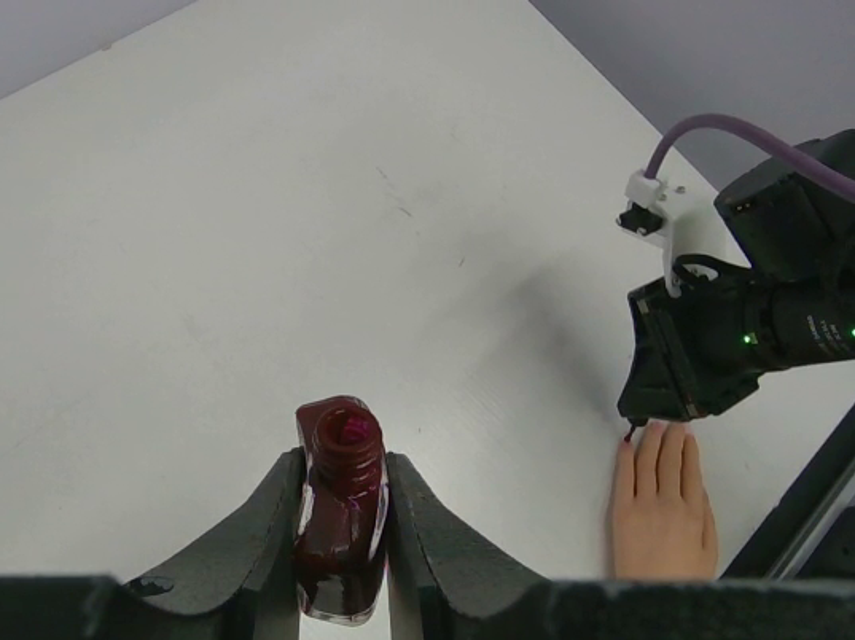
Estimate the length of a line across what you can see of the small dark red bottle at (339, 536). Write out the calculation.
Real size ~ 4.4 cm
Endpoints: (338, 621), (343, 397)
Size in the image = sqrt((343 - 338)**2 + (621 - 397)**2) = 224 px
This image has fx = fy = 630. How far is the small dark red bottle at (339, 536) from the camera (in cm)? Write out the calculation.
Depth = focal length * real size / size in the image = 630 * 4.4 / 224 = 12.4 cm
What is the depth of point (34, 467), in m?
0.44
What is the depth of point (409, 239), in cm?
55.1
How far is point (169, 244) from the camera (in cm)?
50.8
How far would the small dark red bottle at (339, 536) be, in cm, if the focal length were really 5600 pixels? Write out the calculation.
Depth = focal length * real size / size in the image = 5600 * 4.4 / 224 = 110.0 cm
